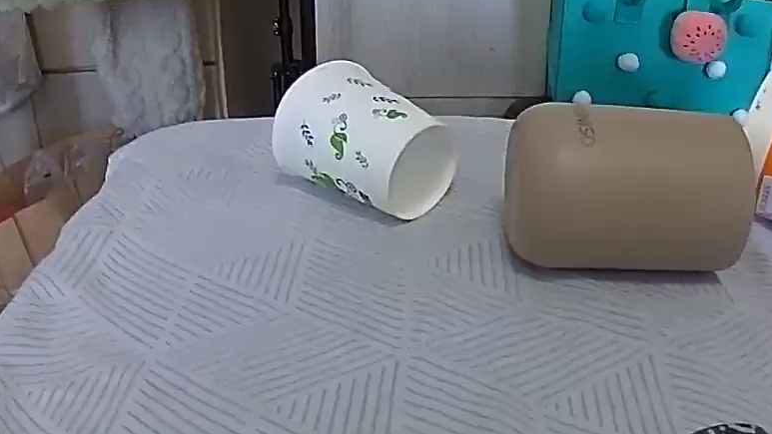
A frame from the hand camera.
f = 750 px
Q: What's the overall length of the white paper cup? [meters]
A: 0.10 metres.
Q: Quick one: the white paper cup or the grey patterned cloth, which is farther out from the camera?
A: The white paper cup.
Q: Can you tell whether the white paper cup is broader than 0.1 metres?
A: No.
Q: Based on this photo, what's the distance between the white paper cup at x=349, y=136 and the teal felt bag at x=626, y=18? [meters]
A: 0.62 metres.
